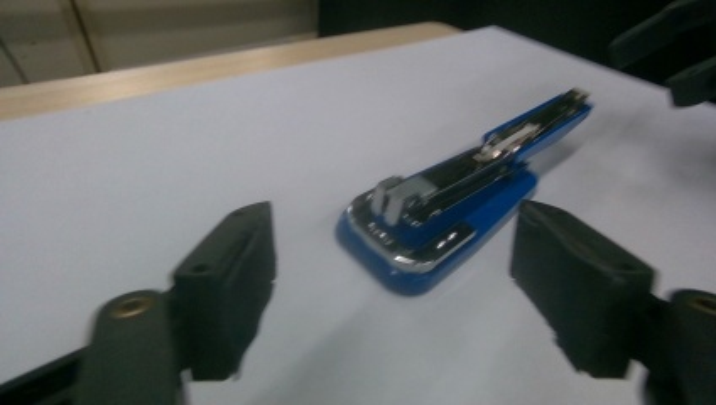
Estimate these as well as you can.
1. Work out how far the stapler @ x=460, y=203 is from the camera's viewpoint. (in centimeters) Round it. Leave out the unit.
19
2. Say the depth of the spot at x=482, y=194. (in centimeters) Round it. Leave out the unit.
20
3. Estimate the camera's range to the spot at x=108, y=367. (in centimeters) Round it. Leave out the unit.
5
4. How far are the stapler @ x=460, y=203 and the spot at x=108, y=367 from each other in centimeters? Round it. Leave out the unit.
16
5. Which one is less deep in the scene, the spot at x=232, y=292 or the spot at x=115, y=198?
spot at x=232, y=292
